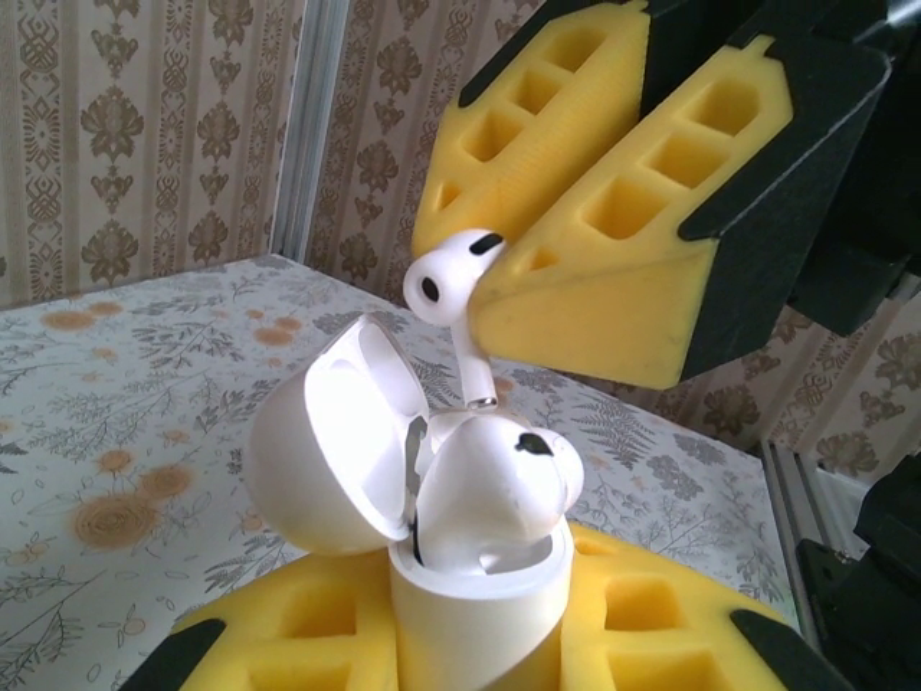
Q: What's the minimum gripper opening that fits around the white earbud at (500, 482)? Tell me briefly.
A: The white earbud at (500, 482): about 0.6 inches.
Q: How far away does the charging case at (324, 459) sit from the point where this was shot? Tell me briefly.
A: 2.2 inches from the camera.
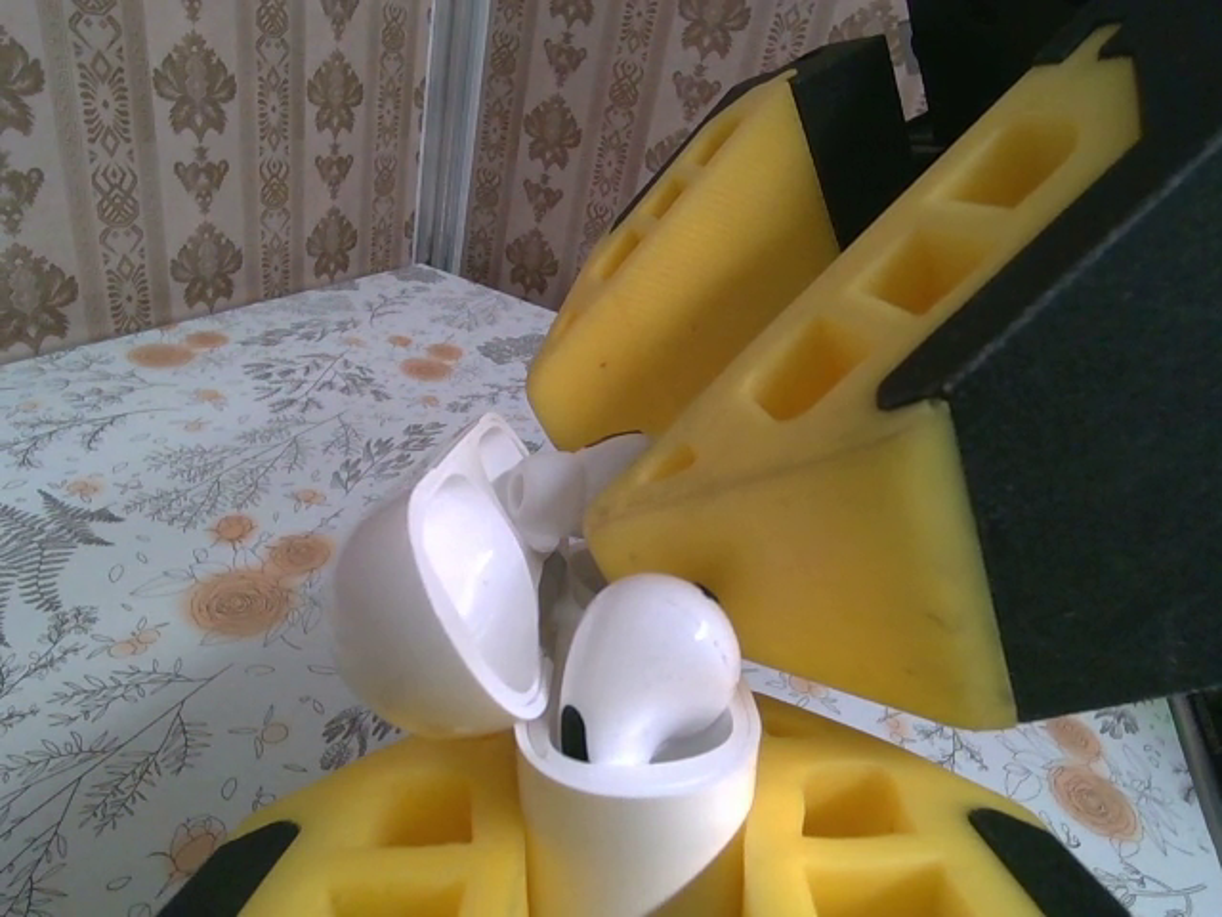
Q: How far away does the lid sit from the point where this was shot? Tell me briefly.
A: 2.6 inches from the camera.
